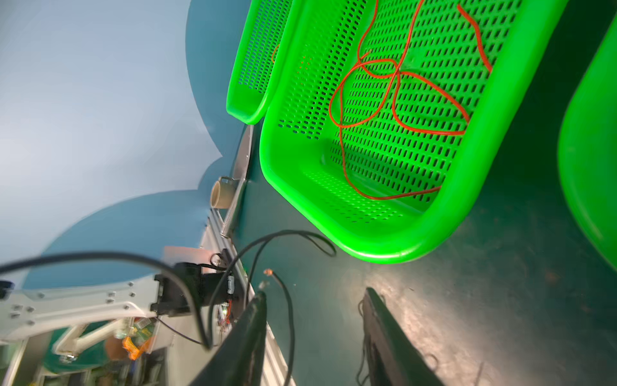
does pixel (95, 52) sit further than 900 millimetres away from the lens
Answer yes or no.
no

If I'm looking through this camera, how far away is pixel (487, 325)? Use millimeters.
169

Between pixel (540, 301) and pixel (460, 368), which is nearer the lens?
pixel (540, 301)

